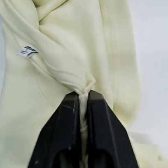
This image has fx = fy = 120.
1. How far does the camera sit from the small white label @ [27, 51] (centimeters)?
12
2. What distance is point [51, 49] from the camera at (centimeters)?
11
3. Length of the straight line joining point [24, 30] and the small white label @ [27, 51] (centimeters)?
2
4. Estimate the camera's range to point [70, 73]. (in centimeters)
10
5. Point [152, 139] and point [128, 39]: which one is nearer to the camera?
point [152, 139]
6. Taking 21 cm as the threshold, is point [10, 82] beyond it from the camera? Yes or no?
No.
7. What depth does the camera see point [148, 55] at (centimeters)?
11
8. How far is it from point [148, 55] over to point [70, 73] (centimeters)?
7
